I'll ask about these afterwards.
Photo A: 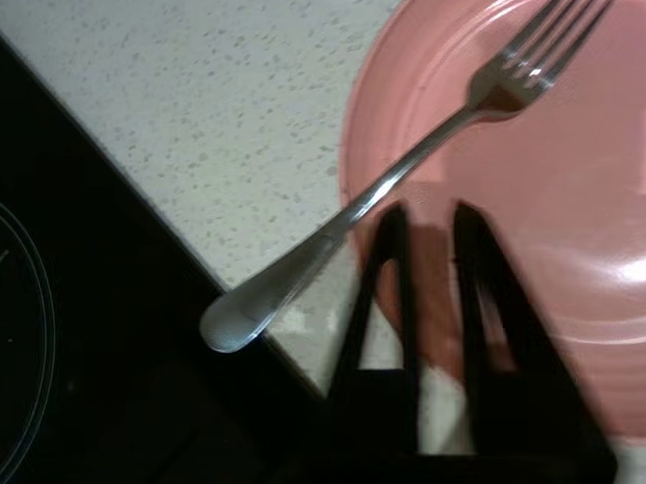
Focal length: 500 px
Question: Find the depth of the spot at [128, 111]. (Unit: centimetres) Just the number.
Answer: 25.3

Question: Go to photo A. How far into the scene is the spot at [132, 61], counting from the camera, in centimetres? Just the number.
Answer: 25.5

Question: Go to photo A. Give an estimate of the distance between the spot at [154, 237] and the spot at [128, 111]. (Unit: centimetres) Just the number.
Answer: 6.5

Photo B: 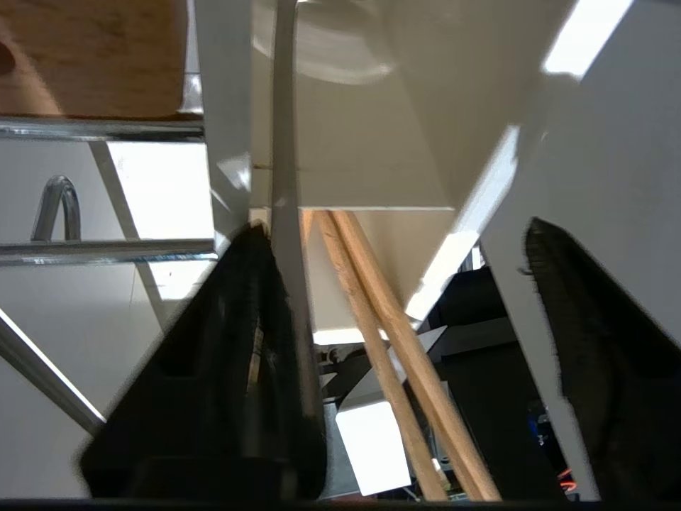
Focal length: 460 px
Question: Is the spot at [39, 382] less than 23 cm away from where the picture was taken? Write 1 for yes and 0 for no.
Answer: 0

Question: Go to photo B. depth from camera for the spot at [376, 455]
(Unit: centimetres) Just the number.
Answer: 44.3

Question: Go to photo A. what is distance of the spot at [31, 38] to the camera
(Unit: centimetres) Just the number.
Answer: 28.0

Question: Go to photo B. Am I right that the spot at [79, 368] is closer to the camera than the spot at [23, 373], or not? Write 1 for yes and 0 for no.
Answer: 0

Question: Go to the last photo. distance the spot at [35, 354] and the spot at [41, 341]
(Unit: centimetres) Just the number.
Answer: 1.7

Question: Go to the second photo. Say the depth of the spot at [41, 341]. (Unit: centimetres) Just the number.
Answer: 49.4

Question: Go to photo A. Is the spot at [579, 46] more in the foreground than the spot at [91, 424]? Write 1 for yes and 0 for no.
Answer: 1

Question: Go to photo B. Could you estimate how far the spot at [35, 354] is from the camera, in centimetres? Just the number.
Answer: 48.1

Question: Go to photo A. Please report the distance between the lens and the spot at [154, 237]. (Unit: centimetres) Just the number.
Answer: 24.1

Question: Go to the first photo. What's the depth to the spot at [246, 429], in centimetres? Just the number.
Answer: 21.3

